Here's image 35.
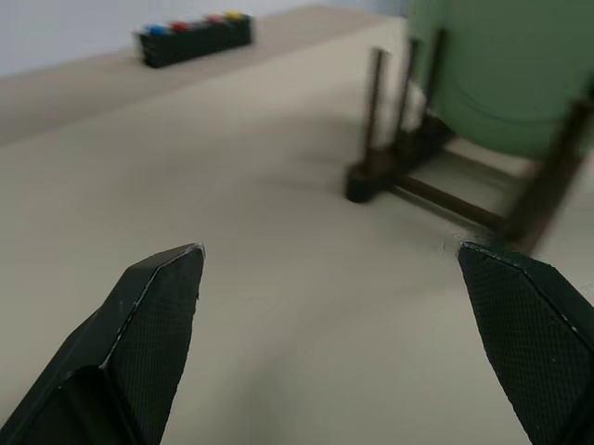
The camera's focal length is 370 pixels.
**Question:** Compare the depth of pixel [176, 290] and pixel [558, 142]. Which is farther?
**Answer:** The more distant is pixel [558, 142].

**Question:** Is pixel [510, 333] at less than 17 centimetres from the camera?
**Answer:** Yes.

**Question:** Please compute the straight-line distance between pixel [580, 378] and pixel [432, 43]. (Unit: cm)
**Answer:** Estimated: 22.8 centimetres.

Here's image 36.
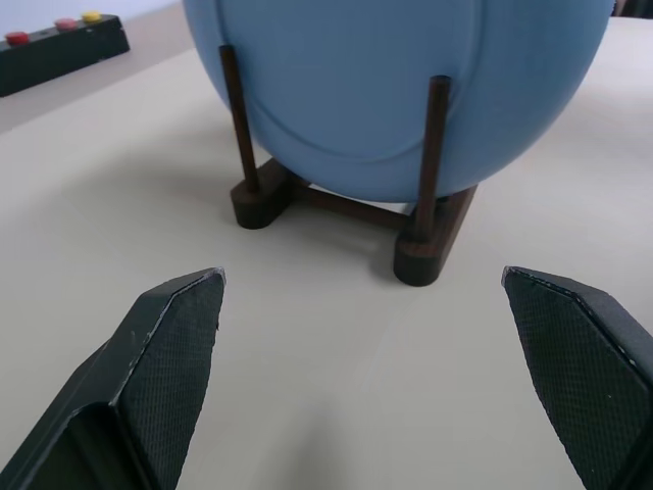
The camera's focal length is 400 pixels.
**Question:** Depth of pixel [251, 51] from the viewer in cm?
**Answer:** 18.3 centimetres or so.

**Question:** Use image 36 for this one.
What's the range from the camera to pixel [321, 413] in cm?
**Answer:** Roughly 15.2 centimetres.

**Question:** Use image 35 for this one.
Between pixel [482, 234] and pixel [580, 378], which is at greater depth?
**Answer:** Pixel [482, 234] is further.

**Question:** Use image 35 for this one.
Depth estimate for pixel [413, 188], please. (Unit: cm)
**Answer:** It's 25.9 centimetres away.

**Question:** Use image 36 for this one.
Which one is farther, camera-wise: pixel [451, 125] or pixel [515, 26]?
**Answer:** Pixel [451, 125], by depth.

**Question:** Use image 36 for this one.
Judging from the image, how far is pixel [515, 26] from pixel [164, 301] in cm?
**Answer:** Close to 13.9 centimetres.

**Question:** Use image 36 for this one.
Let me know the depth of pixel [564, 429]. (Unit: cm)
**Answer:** I'd estimate 7.6 centimetres.

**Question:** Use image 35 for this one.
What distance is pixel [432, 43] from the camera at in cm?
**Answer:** 23.2 centimetres.

